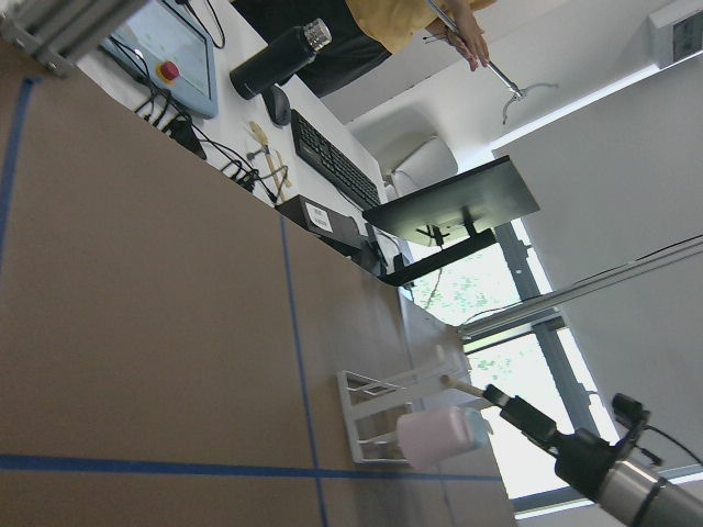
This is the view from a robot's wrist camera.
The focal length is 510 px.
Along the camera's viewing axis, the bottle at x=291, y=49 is 1034 mm out.
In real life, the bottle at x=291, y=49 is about 228 mm long.
